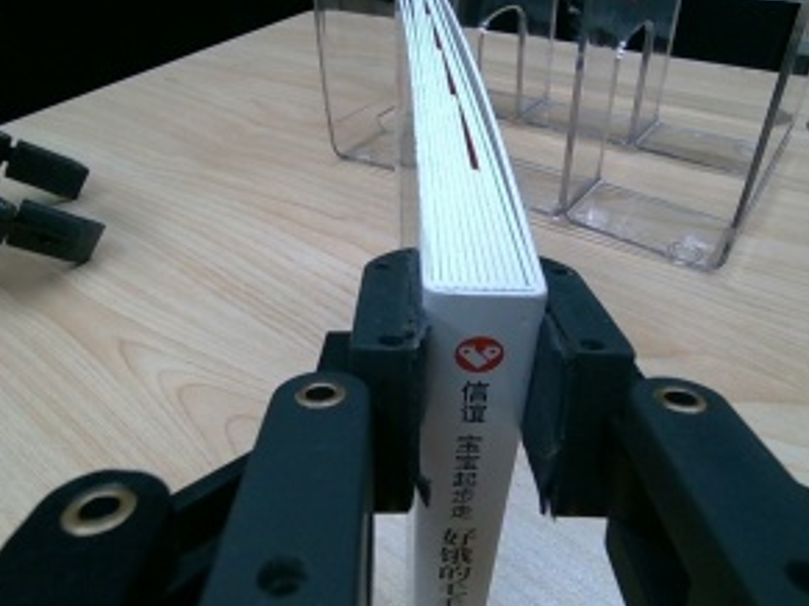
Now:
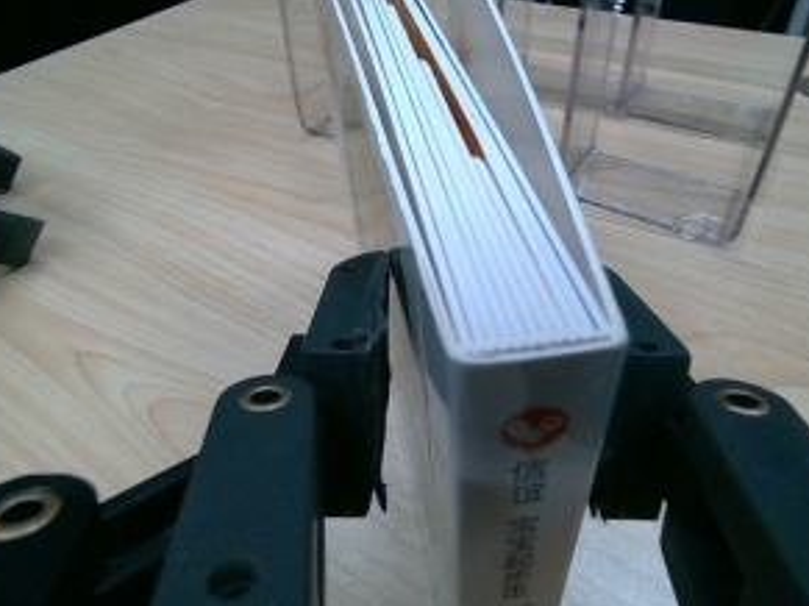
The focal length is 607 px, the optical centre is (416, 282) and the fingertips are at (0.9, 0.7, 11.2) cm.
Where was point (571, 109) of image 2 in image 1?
[572, 140]
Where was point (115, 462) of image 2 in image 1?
[146, 434]
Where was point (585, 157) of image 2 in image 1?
[589, 186]
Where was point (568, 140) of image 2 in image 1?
[570, 169]
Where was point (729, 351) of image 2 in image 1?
[703, 367]
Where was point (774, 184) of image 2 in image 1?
[770, 218]
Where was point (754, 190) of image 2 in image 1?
[739, 219]
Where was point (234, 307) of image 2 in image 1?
[259, 308]
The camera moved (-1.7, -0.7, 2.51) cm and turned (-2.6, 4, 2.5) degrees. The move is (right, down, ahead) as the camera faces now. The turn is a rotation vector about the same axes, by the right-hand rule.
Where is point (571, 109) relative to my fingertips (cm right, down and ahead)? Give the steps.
Match in image 1: (572, 140)
Lens distortion: small
With the camera's turn undone = (572, 140) rotated by (2.6, -4, -2.5) degrees = (522, 107)
Disparity in x = 522 − 571 = -49 px
Pixels from centre = 522 − 416 = 106 px
Depth = (focal length × move right − pixels from centre × move ahead) ÷ disparity = (607 × (-1.7) − 106 × 2.51) ÷ (-49) = (-1031.9 − 266.06) ÷ (-49) = -1297.96 ÷ (-49) = 26.5 cm
Right of the camera = (x − centre x) × depth ÷ focal length = (571 − 416) × 26.5 ÷ 607 = 6.8 cm
Down from the camera = (y − centre y) × depth ÷ focal length = (109 − 282) × 26.5 ÷ 607 = -7.6 cm
From the fingertips = (right, down, depth) − fingertips = (6.8, -7.6, 26.5) − (0.9, 0.7, 11.2) = (5.9, -8.3, 15.3) cm
Would closing now pinch that exact spot? no
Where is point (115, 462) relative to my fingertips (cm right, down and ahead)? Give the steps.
Match in image 1: (146, 434)
Lens distortion: small
With the camera's turn undone = (146, 434) rotated by (2.6, -4, -2.5) degrees = (103, 422)
Disparity in y = 422 − 462 = -40 px
Pixels from centre = 422 − 282 = 140 px
Depth = (focal length × move down − pixels from centre × move ahead) ÷ disparity = (607 × (-0.7) − 140 × 2.51) ÷ (-40) = (-424.9 − 351.4) ÷ (-40) = -776.3 ÷ (-40) = 19.4 cm
Right of the camera = (x − centre x) × depth ÷ focal length = (115 − 416) × 19.4 ÷ 607 = -9.6 cm
Down from the camera = (y − centre y) × depth ÷ focal length = (462 − 282) × 19.4 ÷ 607 = 5.8 cm
From the fingertips = (right, down, depth) − fingertips = (-9.6, 5.8, 19.4) − (0.9, 0.7, 11.2) = (-10.5, 5.1, 8.2) cm
Would closing now pinch that exact spot? no
